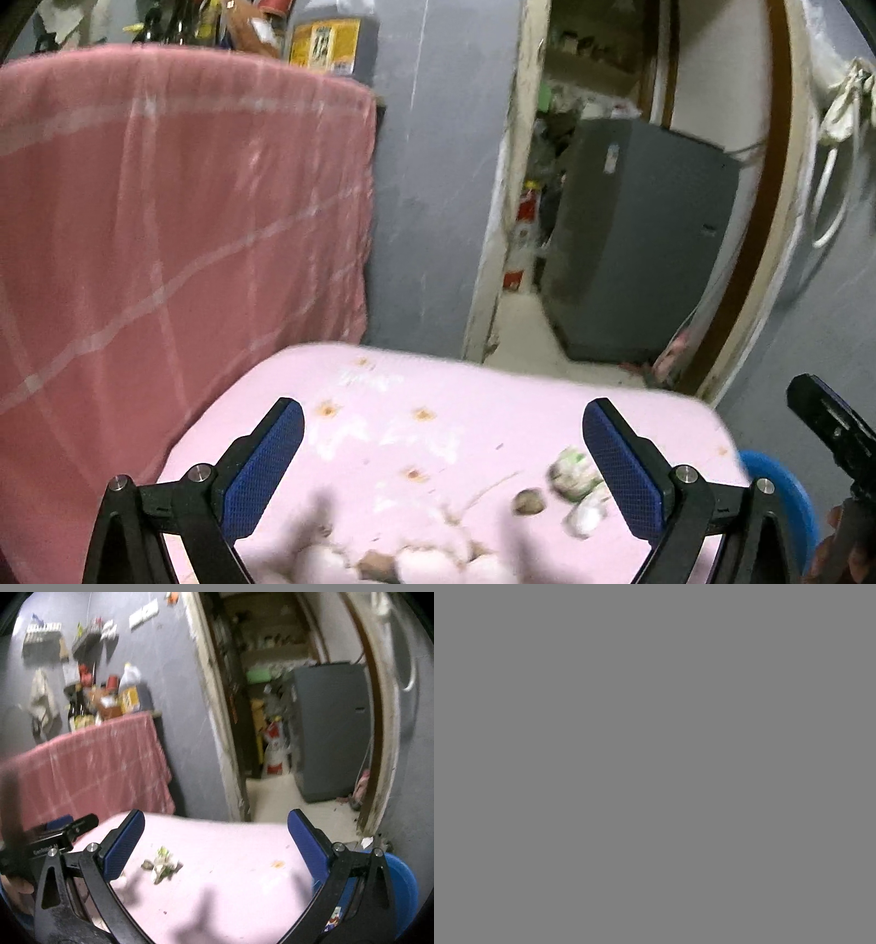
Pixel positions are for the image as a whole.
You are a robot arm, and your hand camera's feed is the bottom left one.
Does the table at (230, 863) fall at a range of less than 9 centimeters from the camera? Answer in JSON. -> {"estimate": false}
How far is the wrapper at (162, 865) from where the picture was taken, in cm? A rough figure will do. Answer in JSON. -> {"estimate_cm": 19}
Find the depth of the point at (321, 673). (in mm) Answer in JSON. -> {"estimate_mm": 649}
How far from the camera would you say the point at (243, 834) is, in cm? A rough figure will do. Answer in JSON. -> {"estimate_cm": 25}
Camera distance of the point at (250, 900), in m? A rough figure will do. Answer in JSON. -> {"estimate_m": 0.13}
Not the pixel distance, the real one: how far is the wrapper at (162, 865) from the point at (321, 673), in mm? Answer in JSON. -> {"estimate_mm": 997}
